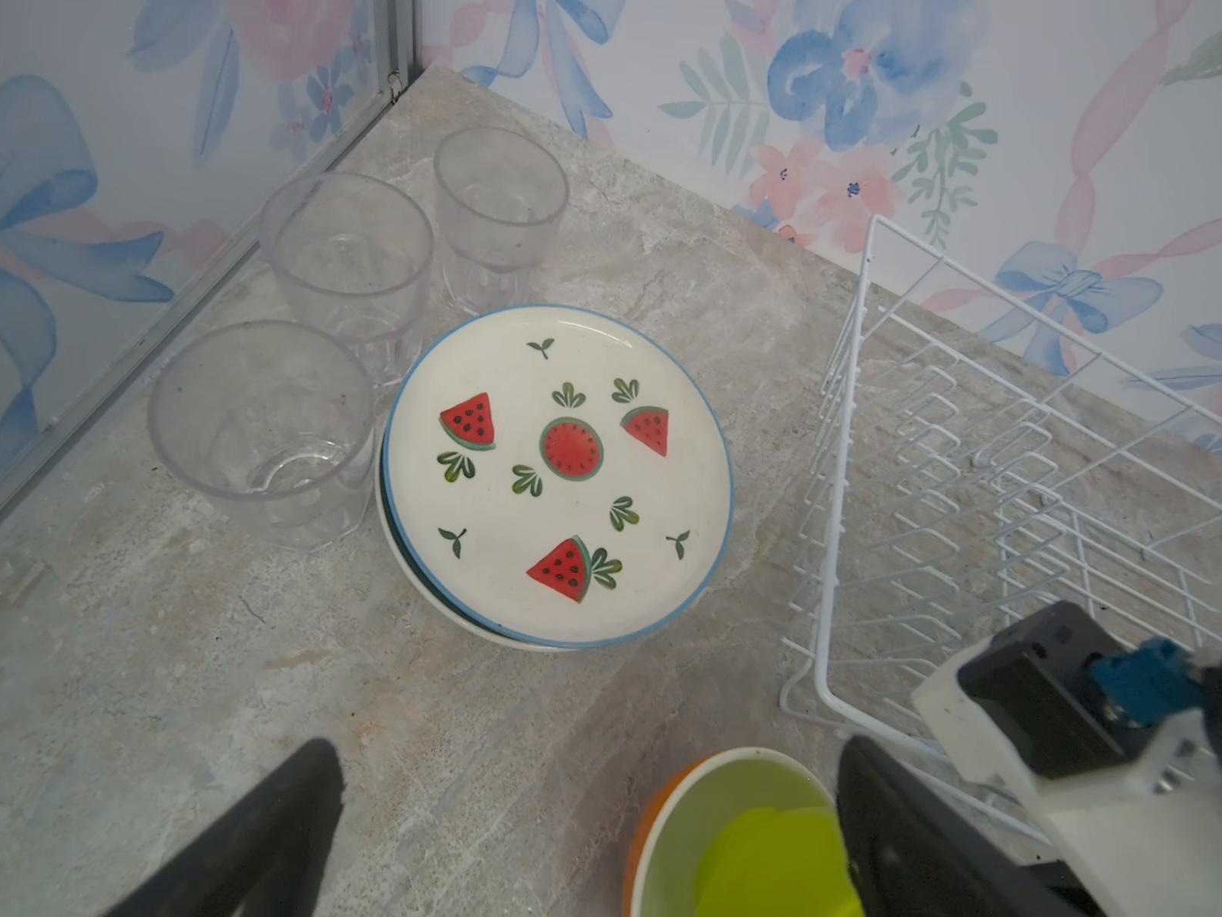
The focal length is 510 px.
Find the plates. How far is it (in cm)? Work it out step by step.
Position in the image: (558, 476)
Edges: (533, 642), (582, 310)
Apparent size = sqrt((582 - 533)^2 + (642 - 310)^2) = 336 px
Real size: about 20.4 cm
Depth = focal length * real size / apparent size = 510 * 20.4 / 336 = 31.0 cm
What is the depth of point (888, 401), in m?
0.467
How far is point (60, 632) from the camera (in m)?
0.239
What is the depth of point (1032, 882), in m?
0.063
